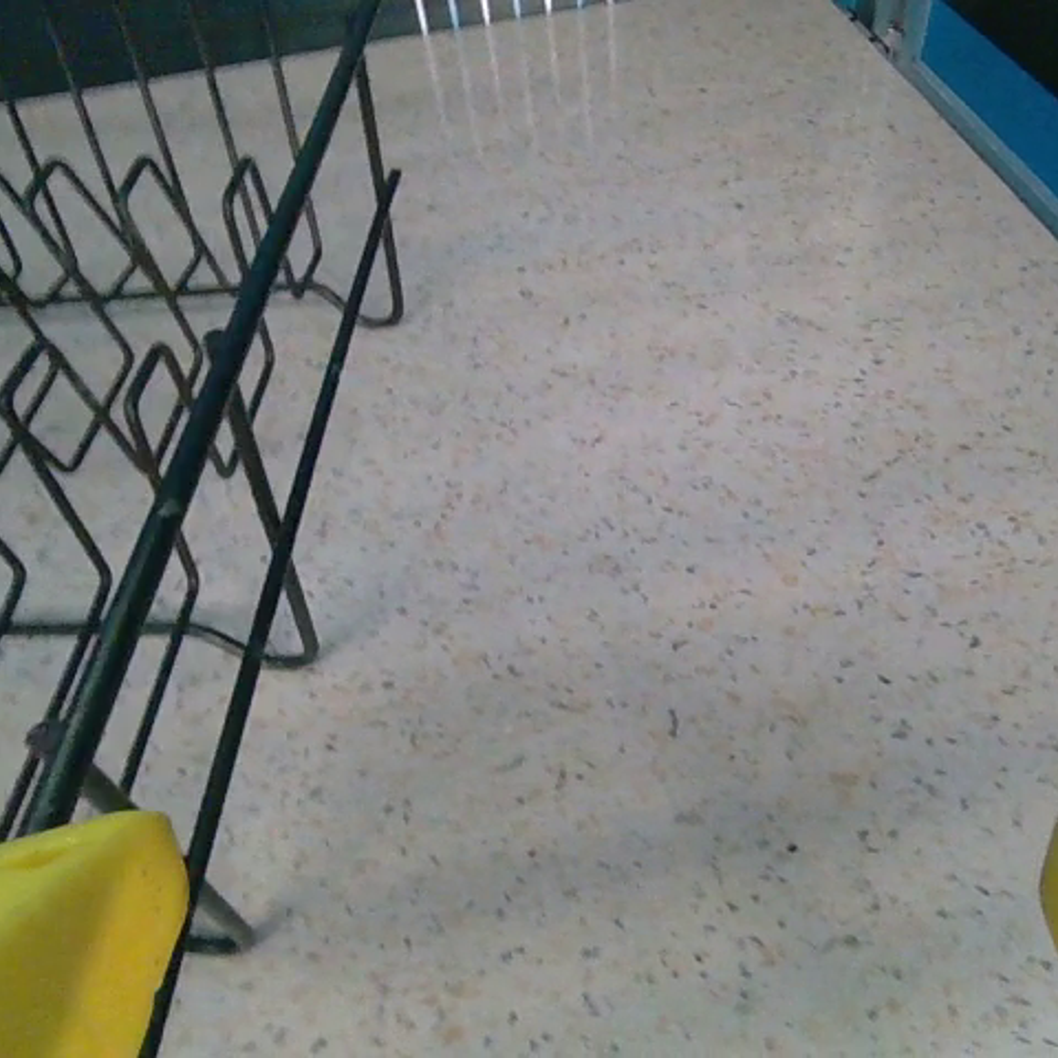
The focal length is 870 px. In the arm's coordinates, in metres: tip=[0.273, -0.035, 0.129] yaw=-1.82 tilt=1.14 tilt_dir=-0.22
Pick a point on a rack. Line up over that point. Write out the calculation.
Rack: at (89, 342)
Spot straight below the gripper: (643, 1043)
Offset right in the picture: about -0.216 m
Offset up in the picture: about 0.247 m
Picture right, in the arm's axes = (cos(yaw), sin(yaw)) = (cos(-1.82), sin(-1.82)) = (-0.247, -0.969)
Picture up, in the arm's axes = (-sin(yaw), cos(yaw)) = (0.969, -0.247)
Move = offset right * picture right + offset up * picture up = -0.216 * (-0.247, -0.969) + 0.247 * (0.969, -0.247) = (0.293, 0.148) m
Target = tip + move = (0.273, -0.035) + (0.293, 0.148) = (0.566, 0.113) m
Length of the move = sqrt(0.293^2 + 0.148^2) = 0.328 m
Already lined up (within 0.02 m)? 0.328 >= 0.02, so no
